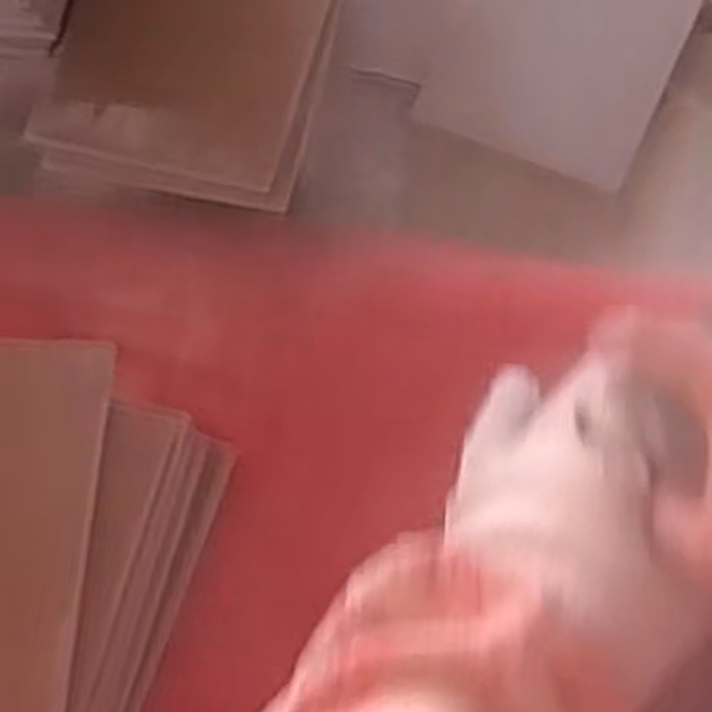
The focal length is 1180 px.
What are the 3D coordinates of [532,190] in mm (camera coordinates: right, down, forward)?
(95, -89, 629)

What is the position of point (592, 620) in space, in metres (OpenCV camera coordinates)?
(0.078, 0.087, 0.389)

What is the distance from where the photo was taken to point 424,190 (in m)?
0.628

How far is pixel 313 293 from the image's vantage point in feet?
1.863

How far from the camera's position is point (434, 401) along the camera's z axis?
0.552 meters

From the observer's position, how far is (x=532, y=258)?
60.3 centimetres

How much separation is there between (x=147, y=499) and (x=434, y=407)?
5.38 inches

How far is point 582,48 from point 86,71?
0.899 ft

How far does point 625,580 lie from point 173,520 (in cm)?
20.8

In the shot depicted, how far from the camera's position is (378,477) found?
543mm

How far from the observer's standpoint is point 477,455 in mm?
474

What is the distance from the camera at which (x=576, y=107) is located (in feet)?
2.122

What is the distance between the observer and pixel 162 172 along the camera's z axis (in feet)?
1.888

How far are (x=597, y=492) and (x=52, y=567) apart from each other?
0.225m

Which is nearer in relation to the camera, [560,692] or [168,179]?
[560,692]

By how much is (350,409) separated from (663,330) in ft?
0.614

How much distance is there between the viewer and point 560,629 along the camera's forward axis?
374 millimetres

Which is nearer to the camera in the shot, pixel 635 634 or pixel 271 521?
pixel 635 634

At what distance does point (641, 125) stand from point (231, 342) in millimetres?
258

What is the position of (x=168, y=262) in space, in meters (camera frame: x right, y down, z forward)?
(-0.092, -0.046, 0.588)

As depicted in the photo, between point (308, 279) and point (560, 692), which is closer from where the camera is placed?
point (560, 692)
